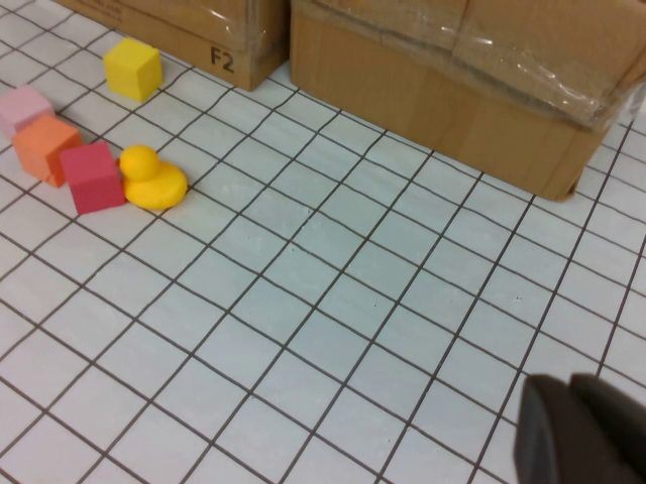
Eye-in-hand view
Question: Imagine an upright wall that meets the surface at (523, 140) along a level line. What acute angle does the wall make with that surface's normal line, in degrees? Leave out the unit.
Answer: 82

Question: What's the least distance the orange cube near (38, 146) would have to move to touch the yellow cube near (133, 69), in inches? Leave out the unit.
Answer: 3.2

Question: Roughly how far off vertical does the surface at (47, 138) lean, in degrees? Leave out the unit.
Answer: 87

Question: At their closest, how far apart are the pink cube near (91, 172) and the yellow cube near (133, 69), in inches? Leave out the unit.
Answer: 3.5

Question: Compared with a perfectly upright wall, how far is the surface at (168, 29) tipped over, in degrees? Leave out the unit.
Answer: 2

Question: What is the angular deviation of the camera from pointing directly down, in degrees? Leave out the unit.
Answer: 39

